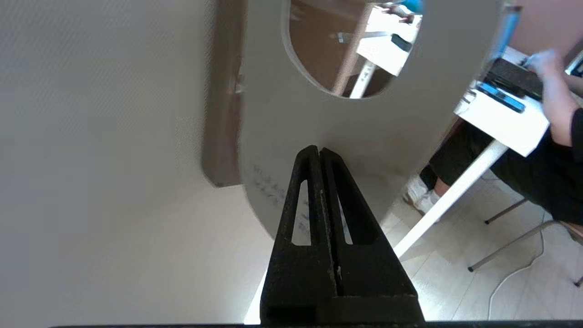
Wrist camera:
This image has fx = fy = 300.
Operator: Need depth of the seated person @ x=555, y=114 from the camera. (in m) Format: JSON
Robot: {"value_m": 0.857}
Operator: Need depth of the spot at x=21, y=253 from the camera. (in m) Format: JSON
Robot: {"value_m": 0.198}
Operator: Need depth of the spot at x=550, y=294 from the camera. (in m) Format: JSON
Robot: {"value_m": 1.417}
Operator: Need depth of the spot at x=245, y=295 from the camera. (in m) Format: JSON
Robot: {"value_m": 0.460}
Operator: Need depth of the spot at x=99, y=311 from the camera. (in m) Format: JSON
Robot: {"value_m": 0.303}
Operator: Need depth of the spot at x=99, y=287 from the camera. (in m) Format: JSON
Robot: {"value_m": 0.268}
